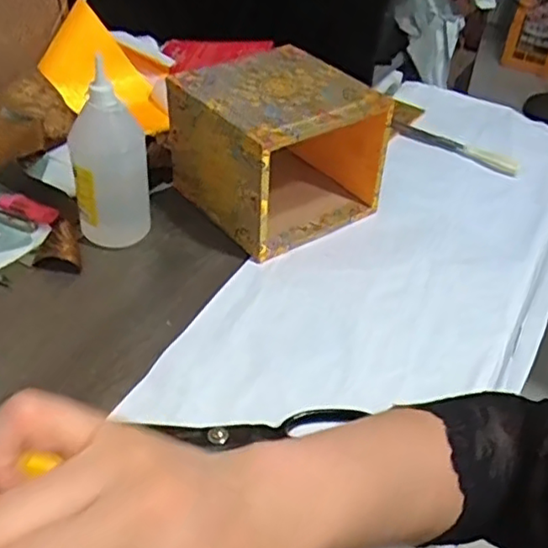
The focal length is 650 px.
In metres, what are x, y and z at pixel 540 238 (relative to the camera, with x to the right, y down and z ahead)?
(0.320, -0.043, 0.784)

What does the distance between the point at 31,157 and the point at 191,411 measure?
0.430m

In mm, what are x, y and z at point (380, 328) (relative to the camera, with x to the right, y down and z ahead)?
(103, 52, 628)

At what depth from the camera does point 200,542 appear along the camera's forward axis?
193 mm

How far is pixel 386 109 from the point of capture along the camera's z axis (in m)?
0.684

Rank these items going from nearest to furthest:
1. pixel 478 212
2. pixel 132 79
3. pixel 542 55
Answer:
pixel 478 212
pixel 132 79
pixel 542 55

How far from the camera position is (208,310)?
2.001 ft

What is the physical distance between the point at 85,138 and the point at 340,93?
0.268 m

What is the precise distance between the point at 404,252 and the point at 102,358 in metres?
0.340

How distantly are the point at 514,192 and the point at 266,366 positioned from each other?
0.451m

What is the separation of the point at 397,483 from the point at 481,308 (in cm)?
37.5

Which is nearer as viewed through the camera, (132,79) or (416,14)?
(132,79)

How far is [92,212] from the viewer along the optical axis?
674 millimetres

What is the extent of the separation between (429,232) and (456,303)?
0.120 meters

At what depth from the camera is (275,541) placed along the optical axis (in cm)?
23.6

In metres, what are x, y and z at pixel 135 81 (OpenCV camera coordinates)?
(-0.197, -0.273, 0.925)

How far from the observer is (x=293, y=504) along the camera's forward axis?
0.849 feet

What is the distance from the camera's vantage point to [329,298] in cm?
64.3

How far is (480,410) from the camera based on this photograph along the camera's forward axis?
37.1 cm

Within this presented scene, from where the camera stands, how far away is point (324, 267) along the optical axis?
682 millimetres

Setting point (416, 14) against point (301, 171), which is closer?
point (301, 171)

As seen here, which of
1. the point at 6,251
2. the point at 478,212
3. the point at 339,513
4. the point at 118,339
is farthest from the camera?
the point at 478,212

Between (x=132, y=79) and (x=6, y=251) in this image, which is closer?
(x=6, y=251)
